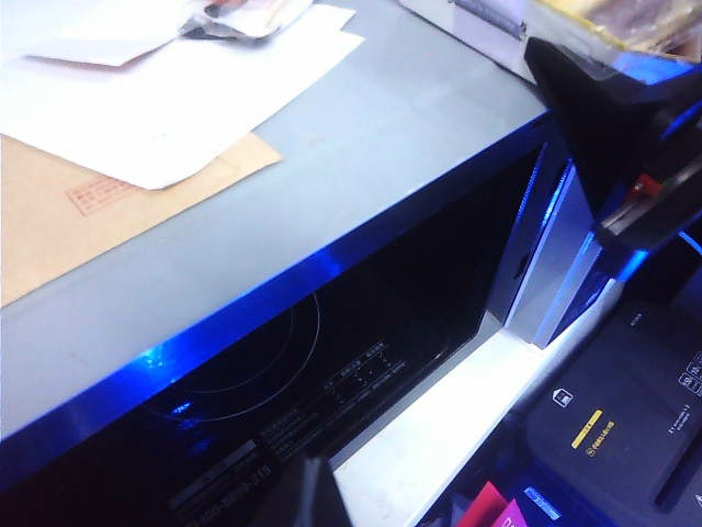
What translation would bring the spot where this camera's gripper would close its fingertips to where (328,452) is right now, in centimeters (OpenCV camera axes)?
(-1.2, 8.8, 23.9)

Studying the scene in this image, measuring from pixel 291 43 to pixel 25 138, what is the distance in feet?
0.395

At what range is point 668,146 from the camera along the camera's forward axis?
6.25 inches

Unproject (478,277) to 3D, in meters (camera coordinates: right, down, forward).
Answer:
(0.081, 0.009, 0.340)

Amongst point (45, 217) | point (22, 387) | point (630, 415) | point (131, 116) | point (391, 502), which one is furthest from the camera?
point (630, 415)

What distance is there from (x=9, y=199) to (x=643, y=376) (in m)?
0.744

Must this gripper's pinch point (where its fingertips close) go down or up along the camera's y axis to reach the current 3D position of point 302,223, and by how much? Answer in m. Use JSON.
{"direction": "up", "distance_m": 0.052}

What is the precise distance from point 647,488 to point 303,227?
62.5cm

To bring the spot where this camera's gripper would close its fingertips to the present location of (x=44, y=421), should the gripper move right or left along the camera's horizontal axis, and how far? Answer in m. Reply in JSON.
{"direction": "left", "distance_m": 0.068}

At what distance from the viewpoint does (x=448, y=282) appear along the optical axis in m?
0.367

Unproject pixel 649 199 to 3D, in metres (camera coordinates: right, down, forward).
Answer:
(0.095, -0.021, 0.164)

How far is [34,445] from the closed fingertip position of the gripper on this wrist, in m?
0.080

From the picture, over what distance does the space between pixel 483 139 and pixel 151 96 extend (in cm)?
13.4

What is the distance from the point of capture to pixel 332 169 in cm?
18.2

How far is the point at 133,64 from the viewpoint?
8.61 inches

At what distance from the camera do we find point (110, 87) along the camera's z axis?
206 millimetres

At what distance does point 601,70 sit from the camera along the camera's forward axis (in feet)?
0.600

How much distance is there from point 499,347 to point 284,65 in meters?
0.291

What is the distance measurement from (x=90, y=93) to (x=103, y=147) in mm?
38

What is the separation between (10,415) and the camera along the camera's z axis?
12.1cm

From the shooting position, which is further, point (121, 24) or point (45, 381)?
point (121, 24)

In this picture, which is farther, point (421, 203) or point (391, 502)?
point (391, 502)

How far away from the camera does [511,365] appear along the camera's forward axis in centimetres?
41.0

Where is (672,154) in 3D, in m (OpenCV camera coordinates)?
(0.098, -0.035, 0.157)

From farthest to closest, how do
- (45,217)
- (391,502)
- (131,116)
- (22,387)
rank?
1. (391,502)
2. (131,116)
3. (45,217)
4. (22,387)

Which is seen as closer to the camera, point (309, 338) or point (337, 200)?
point (337, 200)

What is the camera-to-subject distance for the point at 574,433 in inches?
25.00
